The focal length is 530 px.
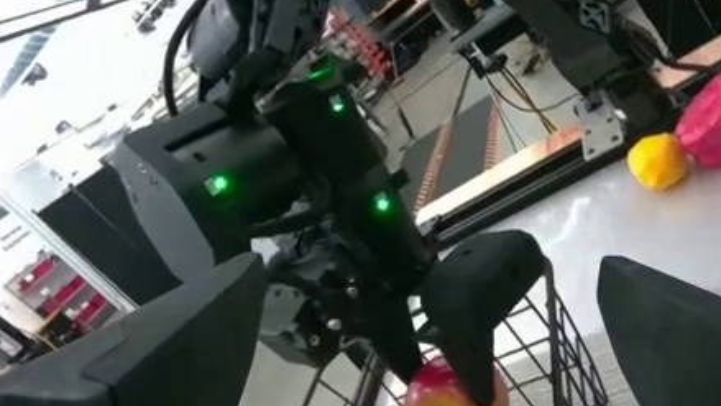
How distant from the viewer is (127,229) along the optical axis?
500.9cm

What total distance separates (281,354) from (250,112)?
0.415ft

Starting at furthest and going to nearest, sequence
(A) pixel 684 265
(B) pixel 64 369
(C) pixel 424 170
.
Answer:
(C) pixel 424 170 > (A) pixel 684 265 > (B) pixel 64 369

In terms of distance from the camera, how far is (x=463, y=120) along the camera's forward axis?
405.4cm

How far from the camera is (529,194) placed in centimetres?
66.8

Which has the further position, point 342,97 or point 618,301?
point 342,97

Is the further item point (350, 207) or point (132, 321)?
point (350, 207)

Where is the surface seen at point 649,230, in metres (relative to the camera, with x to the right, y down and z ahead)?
(0.268, 0.026, 0.480)

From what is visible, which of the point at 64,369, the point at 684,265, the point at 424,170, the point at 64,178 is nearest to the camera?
the point at 64,369

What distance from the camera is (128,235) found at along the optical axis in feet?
16.377

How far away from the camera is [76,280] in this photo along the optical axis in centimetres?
478.0

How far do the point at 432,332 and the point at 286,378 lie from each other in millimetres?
2744

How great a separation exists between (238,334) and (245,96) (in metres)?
0.193

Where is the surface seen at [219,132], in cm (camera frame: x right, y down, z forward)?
(-6.9, -3.5, 26.3)

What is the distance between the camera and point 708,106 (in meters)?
0.464

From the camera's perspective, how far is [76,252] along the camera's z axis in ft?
15.419

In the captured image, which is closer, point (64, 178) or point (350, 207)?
point (350, 207)

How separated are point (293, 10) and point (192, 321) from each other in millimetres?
226

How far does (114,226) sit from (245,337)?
5337 mm

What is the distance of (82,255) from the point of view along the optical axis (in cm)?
473.1

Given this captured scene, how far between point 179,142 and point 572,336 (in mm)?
360

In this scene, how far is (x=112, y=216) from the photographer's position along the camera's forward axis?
4.956 metres

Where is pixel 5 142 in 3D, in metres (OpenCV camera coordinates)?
(-2.885, -0.499, 4.422)
